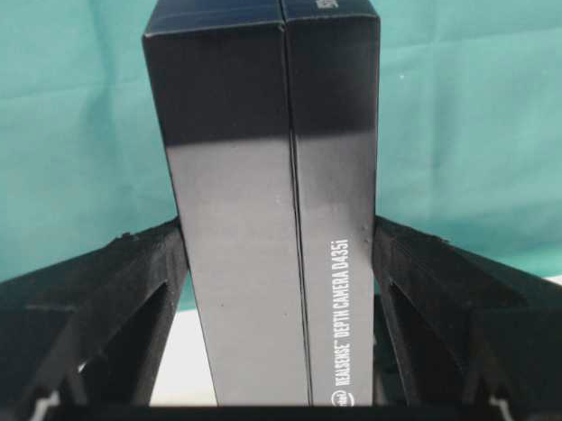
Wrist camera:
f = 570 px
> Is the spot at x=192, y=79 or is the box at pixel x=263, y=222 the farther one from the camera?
box at pixel x=263, y=222
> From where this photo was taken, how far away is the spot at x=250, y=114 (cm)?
13.4
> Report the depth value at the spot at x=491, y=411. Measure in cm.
8.7
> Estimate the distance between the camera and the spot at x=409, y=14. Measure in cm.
43.2
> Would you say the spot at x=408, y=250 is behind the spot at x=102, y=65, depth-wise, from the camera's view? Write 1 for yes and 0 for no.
0
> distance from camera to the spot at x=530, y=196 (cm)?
52.2
